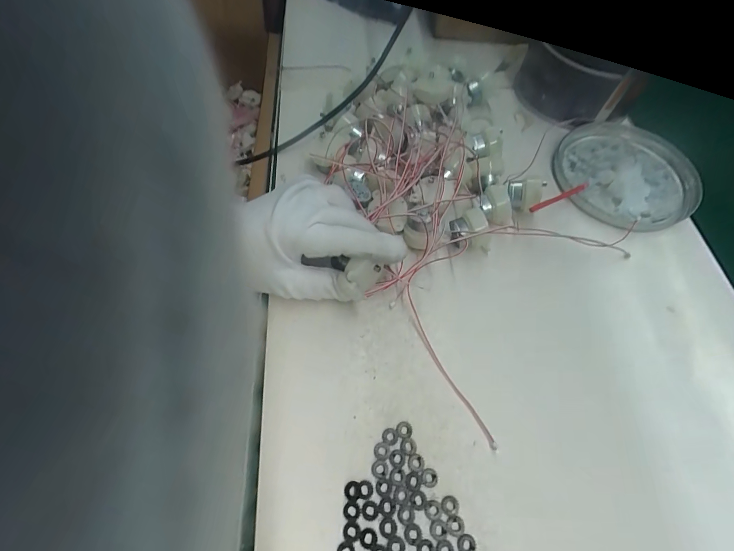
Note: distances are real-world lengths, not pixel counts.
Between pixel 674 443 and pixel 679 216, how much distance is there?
0.684ft

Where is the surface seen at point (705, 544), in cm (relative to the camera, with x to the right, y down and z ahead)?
(20.4, 16.2, 21.7)

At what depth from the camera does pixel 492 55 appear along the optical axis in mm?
463

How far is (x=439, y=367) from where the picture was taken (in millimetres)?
260

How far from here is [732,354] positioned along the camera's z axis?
0.898ft

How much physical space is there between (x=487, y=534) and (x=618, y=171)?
0.34m

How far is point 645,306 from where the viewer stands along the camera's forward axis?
28.9 cm

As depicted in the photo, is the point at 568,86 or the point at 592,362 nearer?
the point at 592,362

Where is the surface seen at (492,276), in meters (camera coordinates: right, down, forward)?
(0.108, 0.001, 0.311)

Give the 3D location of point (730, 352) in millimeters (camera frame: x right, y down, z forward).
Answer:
(277, 59, 275)

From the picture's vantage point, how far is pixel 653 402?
261mm

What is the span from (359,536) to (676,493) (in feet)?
0.67

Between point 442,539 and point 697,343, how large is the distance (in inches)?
9.54

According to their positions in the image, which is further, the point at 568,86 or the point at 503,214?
the point at 568,86

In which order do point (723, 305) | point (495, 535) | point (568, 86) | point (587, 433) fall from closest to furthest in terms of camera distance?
point (495, 535) < point (587, 433) < point (723, 305) < point (568, 86)

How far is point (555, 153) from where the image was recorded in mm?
370

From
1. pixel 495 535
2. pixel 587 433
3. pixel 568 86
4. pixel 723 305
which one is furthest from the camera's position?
pixel 568 86

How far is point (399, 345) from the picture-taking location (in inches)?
10.46

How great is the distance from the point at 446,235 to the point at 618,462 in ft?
0.65

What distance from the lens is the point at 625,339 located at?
11.01 inches

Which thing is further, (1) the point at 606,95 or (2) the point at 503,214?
(1) the point at 606,95

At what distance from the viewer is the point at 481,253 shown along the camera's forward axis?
12.05 inches

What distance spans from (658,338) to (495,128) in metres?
0.22
